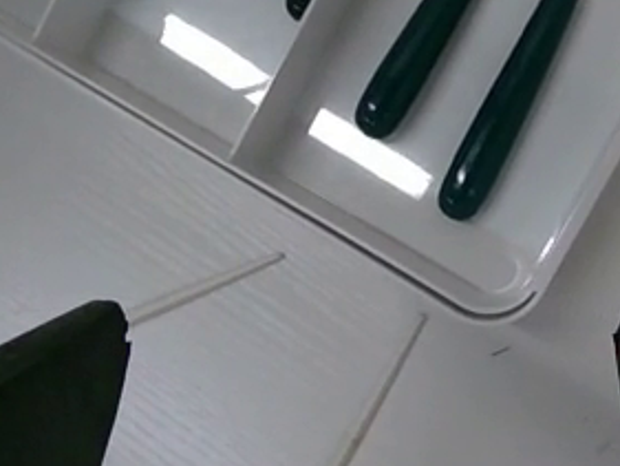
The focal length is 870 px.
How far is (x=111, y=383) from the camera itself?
5.91 inches

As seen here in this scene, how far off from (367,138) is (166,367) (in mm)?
114

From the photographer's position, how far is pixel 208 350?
1.057ft

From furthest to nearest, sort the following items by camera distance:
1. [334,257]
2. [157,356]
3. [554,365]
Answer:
[157,356], [334,257], [554,365]

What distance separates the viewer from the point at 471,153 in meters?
0.276

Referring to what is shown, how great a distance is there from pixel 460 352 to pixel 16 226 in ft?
0.576

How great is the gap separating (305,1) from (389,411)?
0.145 meters

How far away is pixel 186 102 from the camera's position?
31.6cm

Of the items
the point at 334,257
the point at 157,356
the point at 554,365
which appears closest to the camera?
the point at 554,365

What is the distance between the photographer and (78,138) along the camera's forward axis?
1.098 ft

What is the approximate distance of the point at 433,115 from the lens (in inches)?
11.39

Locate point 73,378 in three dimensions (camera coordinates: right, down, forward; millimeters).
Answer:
(-34, 21, 132)

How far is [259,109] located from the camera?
283mm

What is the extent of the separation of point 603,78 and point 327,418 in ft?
0.495

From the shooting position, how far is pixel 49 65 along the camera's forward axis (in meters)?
0.299

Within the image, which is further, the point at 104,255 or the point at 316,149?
the point at 104,255

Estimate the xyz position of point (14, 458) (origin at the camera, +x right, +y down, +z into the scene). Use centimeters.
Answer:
(-3.7, 2.8, 11.4)

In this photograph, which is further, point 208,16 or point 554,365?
point 208,16

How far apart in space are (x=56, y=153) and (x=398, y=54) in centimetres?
14.0

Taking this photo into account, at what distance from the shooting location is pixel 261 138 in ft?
0.961

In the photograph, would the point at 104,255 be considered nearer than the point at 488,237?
No

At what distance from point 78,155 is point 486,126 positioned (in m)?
0.155

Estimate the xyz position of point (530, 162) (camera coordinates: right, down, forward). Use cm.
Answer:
(7.3, -2.3, 28.2)
